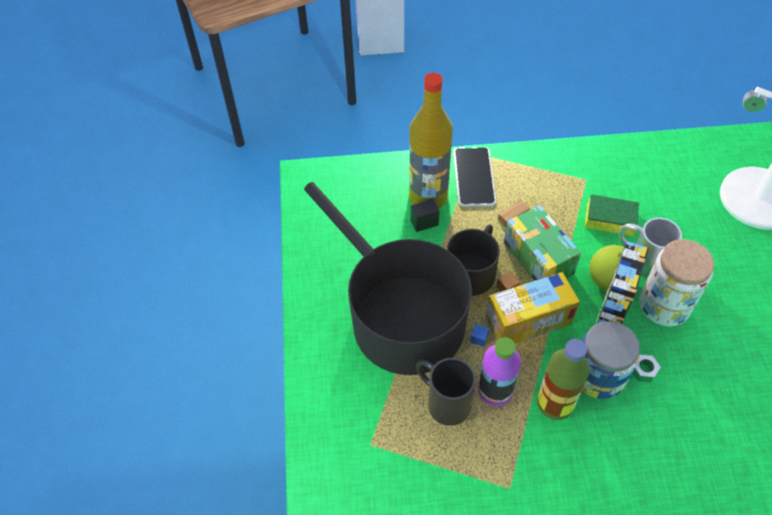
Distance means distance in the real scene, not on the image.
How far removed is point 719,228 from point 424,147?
1.912 ft

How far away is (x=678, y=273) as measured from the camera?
126.6 cm

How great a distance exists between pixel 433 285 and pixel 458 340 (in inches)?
5.62

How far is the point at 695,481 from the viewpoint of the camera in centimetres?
122.2

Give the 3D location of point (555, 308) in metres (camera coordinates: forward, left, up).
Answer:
(1.311, -0.278, -0.084)

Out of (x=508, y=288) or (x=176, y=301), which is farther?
(x=176, y=301)

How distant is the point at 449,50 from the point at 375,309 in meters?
1.51

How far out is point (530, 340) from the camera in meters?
1.36

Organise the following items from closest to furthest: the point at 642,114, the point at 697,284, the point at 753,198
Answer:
the point at 697,284
the point at 753,198
the point at 642,114

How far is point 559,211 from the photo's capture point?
1.52 meters

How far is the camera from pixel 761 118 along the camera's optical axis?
246.9 cm

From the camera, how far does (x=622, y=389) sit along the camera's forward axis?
1.29 metres

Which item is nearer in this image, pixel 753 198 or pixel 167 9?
pixel 753 198

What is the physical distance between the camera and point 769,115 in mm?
2476

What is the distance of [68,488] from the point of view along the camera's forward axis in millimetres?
1848

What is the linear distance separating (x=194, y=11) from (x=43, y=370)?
39.40 inches

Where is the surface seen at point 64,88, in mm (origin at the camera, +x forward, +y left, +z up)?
(2598, 1045, 550)
